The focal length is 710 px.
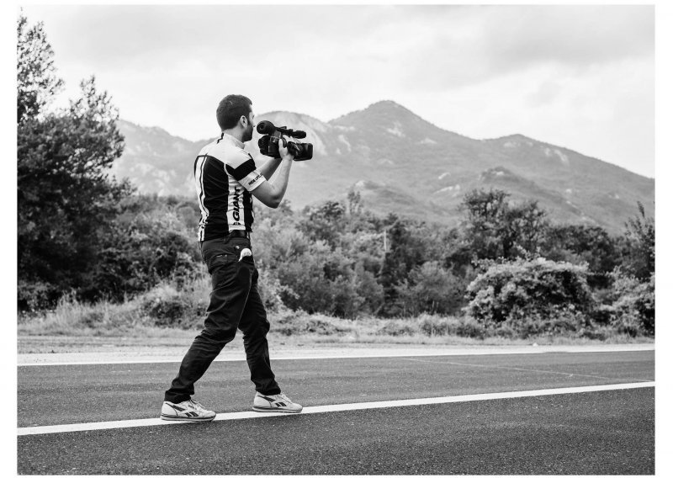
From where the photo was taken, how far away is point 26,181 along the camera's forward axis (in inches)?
960

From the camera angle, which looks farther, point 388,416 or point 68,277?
point 68,277

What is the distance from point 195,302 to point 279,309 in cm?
304

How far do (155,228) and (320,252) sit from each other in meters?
18.8

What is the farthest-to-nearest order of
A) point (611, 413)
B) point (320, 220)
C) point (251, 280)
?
point (320, 220), point (611, 413), point (251, 280)

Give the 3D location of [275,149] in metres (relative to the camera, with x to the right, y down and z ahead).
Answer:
(-0.40, -0.58, 4.60)

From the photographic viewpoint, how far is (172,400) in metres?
4.45

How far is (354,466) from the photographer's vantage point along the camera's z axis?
3.57 m

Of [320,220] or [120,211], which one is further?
[320,220]

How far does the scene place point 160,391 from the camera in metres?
5.71

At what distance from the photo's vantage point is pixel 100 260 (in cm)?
2561

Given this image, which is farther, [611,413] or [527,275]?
[527,275]

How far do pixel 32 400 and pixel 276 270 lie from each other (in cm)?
3078

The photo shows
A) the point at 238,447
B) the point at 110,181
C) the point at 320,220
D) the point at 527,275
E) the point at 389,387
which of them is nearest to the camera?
the point at 238,447

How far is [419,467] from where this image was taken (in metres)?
3.60

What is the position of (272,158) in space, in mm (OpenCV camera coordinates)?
(-440, -550, 4840)

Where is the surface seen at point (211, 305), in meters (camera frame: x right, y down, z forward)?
(-0.81, 0.43, 4.56)

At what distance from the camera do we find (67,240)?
24.1 m

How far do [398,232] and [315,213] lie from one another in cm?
794

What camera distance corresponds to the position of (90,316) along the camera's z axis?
52.8ft

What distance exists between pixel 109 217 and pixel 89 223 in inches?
36.5

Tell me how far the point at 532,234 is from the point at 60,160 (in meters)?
42.9

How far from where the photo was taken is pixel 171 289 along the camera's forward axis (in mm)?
16891
